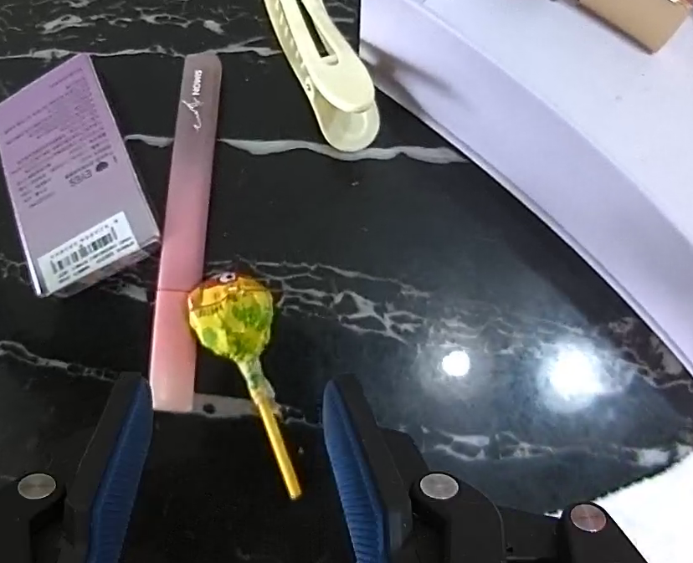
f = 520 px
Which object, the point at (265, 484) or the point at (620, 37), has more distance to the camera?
The point at (620, 37).
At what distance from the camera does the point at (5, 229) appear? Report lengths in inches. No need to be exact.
7 inches.
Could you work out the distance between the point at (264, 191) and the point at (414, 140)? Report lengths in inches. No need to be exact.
2 inches.
